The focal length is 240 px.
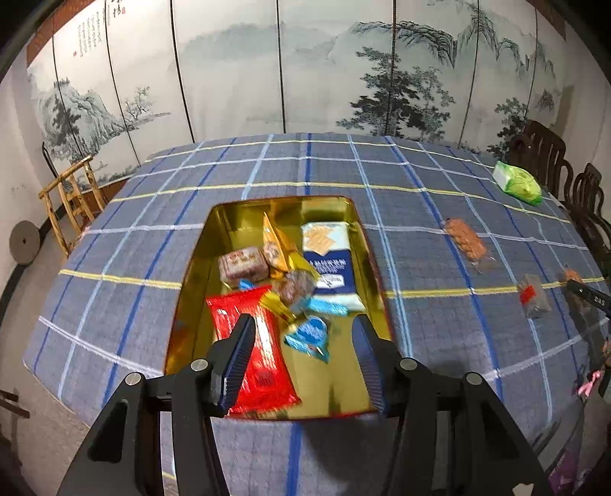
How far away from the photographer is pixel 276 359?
0.595 ft

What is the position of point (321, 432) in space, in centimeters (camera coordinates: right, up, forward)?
(1.4, -14.1, 15.4)

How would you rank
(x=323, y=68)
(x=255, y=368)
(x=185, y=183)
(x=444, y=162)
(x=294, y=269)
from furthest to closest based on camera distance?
(x=323, y=68) → (x=444, y=162) → (x=185, y=183) → (x=294, y=269) → (x=255, y=368)

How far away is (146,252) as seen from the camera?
294 millimetres

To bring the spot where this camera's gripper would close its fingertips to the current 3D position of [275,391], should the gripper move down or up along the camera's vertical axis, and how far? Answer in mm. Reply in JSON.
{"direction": "down", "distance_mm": 72}

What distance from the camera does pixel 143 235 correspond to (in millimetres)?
321

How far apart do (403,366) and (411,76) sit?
3.929 feet

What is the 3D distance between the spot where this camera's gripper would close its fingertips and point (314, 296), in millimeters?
94

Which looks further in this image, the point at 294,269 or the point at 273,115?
the point at 273,115

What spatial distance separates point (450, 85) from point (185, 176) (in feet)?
4.050

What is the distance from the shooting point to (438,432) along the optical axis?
139 millimetres

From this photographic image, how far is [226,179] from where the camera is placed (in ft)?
1.362

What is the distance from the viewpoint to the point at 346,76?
0.792 metres

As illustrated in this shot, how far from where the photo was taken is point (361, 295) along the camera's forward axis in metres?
0.238

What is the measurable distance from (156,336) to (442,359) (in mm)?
299

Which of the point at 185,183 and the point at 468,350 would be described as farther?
the point at 185,183

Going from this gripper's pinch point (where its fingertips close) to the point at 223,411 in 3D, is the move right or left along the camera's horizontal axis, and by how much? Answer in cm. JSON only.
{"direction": "left", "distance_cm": 2.6}

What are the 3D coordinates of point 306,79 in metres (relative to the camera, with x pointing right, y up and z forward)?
(0.009, 0.803, 0.821)

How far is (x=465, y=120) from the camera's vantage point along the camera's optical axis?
89.1cm

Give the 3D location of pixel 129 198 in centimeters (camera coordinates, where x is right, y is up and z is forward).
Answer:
(-39.4, 13.7, 41.0)

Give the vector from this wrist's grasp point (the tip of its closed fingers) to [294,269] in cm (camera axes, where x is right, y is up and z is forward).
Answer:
(-0.9, 2.6, 8.6)

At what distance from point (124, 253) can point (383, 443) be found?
0.417m

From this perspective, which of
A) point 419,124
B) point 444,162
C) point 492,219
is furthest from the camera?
point 419,124

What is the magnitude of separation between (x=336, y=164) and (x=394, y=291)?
301 mm

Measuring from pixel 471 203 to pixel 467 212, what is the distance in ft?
0.135

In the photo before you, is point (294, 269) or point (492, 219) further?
point (492, 219)

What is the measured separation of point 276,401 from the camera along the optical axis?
165mm
